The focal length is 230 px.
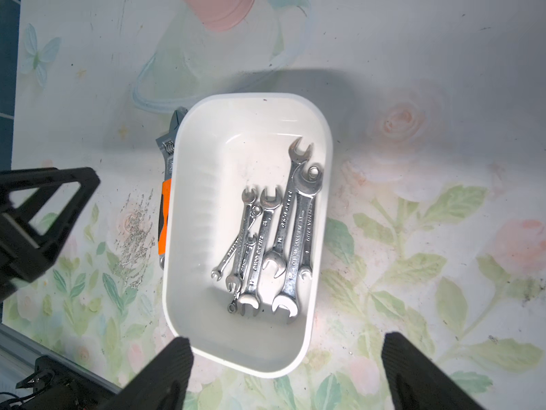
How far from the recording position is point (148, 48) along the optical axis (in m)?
0.355

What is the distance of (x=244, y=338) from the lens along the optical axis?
258 millimetres

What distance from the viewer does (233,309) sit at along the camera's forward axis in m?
0.293

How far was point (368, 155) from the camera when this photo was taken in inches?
9.66

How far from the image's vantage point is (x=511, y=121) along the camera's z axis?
20.6 centimetres

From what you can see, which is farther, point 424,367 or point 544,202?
point 544,202

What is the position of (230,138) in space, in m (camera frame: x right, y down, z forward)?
(-0.055, -0.079, 0.299)

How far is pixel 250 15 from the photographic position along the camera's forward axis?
29.6 centimetres

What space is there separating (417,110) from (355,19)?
0.117 m

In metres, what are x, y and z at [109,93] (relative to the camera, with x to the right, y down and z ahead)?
(-0.265, -0.168, 0.382)

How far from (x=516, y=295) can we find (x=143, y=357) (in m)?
0.466

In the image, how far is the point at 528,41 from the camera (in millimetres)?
204

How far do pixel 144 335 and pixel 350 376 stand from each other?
0.297 metres

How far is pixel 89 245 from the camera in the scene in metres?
0.392

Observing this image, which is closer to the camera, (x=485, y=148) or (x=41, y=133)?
(x=485, y=148)

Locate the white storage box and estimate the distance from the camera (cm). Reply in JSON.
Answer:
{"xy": [234, 121], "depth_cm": 27.3}

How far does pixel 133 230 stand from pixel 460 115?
1.436 ft

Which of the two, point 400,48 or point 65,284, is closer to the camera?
point 400,48
